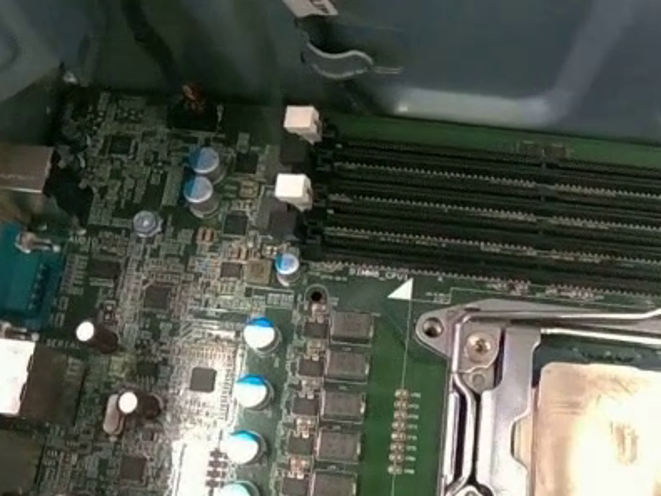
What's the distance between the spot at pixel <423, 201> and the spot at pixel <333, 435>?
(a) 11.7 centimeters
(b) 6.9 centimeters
(b)
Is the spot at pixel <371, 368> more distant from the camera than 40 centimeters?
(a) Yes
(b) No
(b)
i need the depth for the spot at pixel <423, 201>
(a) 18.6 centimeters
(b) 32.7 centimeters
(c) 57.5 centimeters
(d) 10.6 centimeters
(a)
